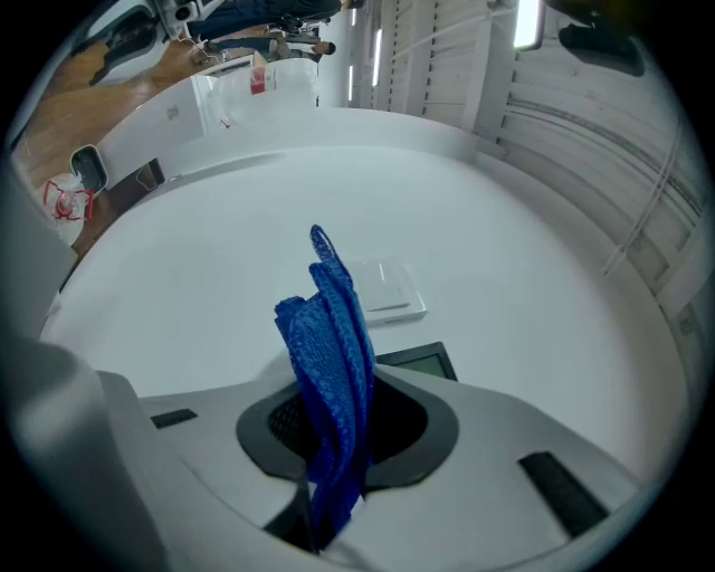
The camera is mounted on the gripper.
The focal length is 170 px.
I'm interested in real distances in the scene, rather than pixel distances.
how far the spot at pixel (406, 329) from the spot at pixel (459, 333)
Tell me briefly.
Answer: Roughly 62 millimetres.
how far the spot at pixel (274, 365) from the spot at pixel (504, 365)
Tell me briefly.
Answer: Roughly 231 millimetres.
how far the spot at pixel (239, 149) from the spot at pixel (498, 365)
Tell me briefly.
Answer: Roughly 1566 millimetres.
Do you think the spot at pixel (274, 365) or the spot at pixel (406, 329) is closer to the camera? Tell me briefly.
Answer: The spot at pixel (274, 365) is closest.
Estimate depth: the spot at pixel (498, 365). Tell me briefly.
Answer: The spot at pixel (498, 365) sits about 135 millimetres away.
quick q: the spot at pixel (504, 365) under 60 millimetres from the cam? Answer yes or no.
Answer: no
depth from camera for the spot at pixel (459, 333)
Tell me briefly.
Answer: Around 162 millimetres.
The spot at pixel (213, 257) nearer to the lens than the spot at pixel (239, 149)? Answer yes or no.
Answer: yes
